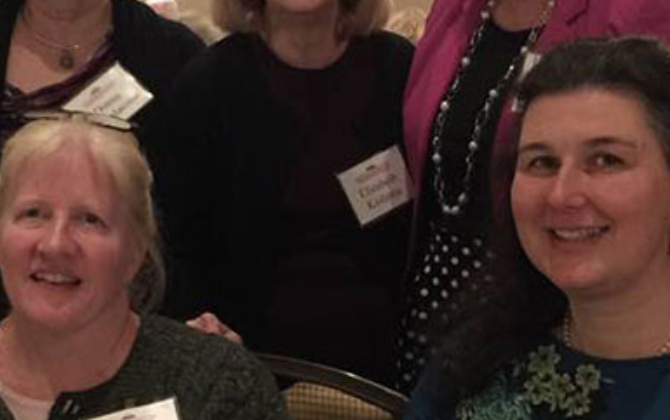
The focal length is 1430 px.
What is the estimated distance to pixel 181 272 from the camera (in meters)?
2.55

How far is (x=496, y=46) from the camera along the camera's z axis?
2.43m

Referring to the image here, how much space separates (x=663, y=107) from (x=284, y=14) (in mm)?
1012

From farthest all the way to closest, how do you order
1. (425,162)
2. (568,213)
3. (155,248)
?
(425,162) → (155,248) → (568,213)

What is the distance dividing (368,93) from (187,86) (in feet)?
1.07

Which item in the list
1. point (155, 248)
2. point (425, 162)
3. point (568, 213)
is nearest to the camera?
point (568, 213)

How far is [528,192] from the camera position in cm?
171

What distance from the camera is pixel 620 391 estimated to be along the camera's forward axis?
168cm

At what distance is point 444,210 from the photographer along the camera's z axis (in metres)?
2.41

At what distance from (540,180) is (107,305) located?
592 mm

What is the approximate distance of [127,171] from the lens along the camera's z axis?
6.35 feet

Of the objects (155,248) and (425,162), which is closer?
(155,248)

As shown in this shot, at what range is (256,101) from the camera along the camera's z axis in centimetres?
253

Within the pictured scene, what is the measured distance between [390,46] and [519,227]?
96cm

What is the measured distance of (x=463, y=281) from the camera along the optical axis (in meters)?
2.40

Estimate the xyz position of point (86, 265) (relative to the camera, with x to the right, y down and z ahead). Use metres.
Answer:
(-0.33, 0.07, 1.85)

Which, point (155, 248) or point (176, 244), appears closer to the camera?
point (155, 248)

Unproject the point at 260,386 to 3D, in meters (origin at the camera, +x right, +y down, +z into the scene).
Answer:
(-0.10, 0.23, 1.88)

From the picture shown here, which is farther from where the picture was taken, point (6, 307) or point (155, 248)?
point (6, 307)

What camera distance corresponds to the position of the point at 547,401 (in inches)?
67.7

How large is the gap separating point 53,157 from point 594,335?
0.74 m

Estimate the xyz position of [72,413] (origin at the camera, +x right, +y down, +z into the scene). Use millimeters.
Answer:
(-335, 260, 1806)

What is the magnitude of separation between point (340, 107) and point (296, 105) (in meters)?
0.08
